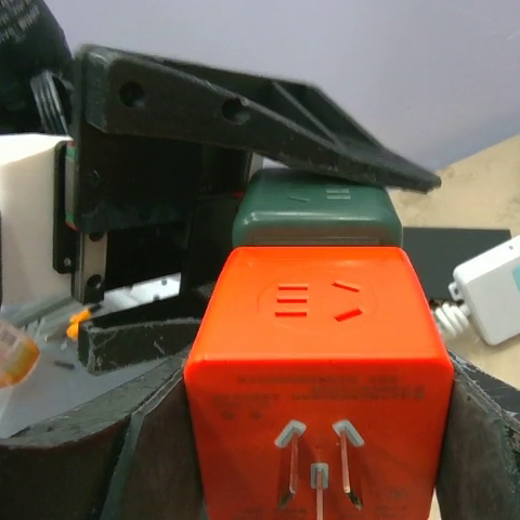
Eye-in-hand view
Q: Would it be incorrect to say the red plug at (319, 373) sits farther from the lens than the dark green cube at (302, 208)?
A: yes
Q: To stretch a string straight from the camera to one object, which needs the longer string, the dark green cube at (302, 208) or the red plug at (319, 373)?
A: the dark green cube
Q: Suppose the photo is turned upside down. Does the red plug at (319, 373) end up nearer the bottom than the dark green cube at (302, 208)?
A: no
